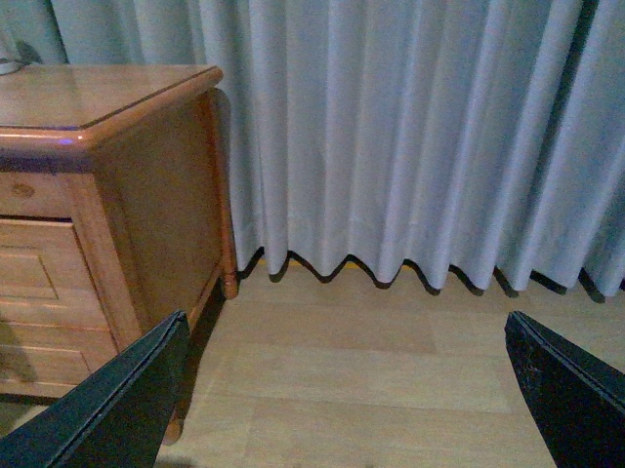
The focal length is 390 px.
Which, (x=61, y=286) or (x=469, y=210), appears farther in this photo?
(x=469, y=210)

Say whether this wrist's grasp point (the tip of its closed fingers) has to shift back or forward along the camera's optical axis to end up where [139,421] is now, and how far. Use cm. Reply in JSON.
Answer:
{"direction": "back", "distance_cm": 2.2}

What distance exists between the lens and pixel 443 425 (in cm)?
64.9

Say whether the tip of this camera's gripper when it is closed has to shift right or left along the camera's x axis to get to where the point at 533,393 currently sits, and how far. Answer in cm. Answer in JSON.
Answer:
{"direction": "right", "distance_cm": 4.3}

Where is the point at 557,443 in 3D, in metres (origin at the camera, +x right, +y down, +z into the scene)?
(0.052, 0.044, 0.083)

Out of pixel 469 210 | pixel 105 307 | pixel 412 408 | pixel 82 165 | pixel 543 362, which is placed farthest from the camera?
pixel 469 210

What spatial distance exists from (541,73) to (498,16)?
124 mm

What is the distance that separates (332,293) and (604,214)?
63.0 centimetres

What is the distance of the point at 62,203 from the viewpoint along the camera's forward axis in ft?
1.287

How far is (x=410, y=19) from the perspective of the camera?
0.667 meters

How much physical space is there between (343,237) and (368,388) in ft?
1.162

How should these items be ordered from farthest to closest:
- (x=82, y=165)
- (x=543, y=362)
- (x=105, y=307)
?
(x=105, y=307)
(x=82, y=165)
(x=543, y=362)

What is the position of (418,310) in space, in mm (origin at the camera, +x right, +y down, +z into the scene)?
(240, 164, 885)

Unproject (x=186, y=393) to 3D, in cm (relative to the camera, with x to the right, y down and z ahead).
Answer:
(-22.9, 28.0, 69.8)

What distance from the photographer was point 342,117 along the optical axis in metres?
0.762

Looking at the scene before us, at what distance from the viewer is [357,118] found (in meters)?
0.780

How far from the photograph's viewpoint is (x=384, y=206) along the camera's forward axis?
2.856 ft

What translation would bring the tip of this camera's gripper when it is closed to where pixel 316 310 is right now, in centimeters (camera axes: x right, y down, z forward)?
(0.1, 14.2, 78.7)

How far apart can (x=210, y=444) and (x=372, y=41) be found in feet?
2.446

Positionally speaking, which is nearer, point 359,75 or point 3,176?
point 3,176

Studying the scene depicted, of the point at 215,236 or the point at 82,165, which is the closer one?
the point at 82,165

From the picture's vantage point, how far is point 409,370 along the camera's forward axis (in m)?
0.744

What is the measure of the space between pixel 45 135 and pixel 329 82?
19.80 inches

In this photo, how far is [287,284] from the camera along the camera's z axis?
38.03 inches

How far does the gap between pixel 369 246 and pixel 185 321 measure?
843 millimetres

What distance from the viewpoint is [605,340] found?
798 millimetres

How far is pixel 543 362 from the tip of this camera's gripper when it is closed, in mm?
46
